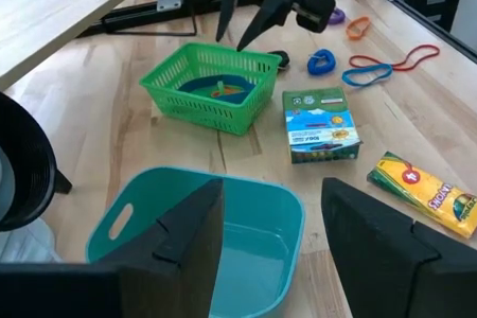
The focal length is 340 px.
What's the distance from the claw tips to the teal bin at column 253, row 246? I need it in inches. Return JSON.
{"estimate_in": 8.1}
